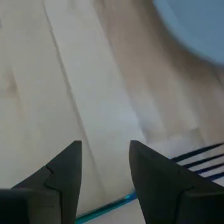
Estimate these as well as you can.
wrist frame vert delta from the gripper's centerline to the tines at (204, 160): down: 3.2 cm
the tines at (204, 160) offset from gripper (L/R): right: 8.0 cm
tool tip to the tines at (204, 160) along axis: 3.5 cm
